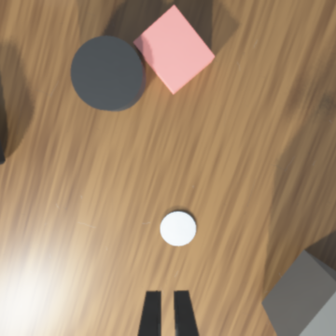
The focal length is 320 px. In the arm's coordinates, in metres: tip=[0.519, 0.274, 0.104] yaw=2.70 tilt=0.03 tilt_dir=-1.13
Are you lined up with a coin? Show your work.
Coin: at (177, 228)
Going straight down, the gripper lands at: (169, 231)
Gap right in the picture ≈ 0.006 m
Gap up in the picture ≈ 0.003 m
Picture right, in the arm's axes = (cos(yaw), sin(yaw)) = (cos(2.70), sin(2.70)) = (-0.904, 0.427)
Picture up, in the arm's axes = (-sin(yaw), cos(yaw)) = (-0.427, -0.904)
Move = gap right × picture right + gap up × picture up = 0.006 × (-0.904, 0.427) + 0.003 × (-0.427, -0.904) = (-0.007, 0.000) m
New position = tip + move = (0.519, 0.274) + (-0.007, 0.000) = (0.512, 0.274) m
Length of the move = √((-0.007)² + 0.000²) = 0.007 m
Lined up (within 0.02 m)? 0.007 < 0.02, so yes
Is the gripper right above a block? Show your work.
Block: at (325, 304)
Going straight down, the gripper lands at: (169, 231)
Gap right in the picture ≈ 0.090 m
Gap up in the picture ≈ -0.027 m
Picture right, in the arm's axes = (cos(yaw), sin(yaw)) = (cos(2.70), sin(2.70)) = (-0.904, 0.427)
Picture up, in the arm's axes = (-sin(yaw), cos(yaw)) = (-0.427, -0.904)
Move = gap right × picture right + gap up × picture up = 0.090 × (-0.904, 0.427) + (-0.027) × (-0.427, -0.904) = (-0.070, 0.063) m
New position = tip + move = (0.519, 0.274) + (-0.070, 0.063) = (0.449, 0.337) m
Length of the move = √((-0.070)² + 0.063²) = 0.094 m
Lined up (within 0.02 m)? 0.094 ≥ 0.02, so no
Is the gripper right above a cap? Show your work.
Cap: at (107, 74)
Going straight down, the gripper lands at: (169, 231)
Gap right in the picture ≈ -0.035 m
Gap up in the picture ≈ 0.109 m
Picture right, in the arm's axes = (cos(yaw), sin(yaw)) = (cos(2.70), sin(2.70)) = (-0.904, 0.427)
Picture up, in the arm's axes = (-sin(yaw), cos(yaw)) = (-0.427, -0.904)
Move = gap right × picture right + gap up × picture up = -0.035 × (-0.904, 0.427) + 0.109 × (-0.427, -0.904) = (-0.015, -0.113) m
New position = tip + move = (0.519, 0.274) + (-0.015, -0.113) = (0.504, 0.161) m
Length of the move = √((-0.015)² + (-0.113)²) = 0.114 m
Lined up (within 0.02 m)? 0.114 ≥ 0.02, so no
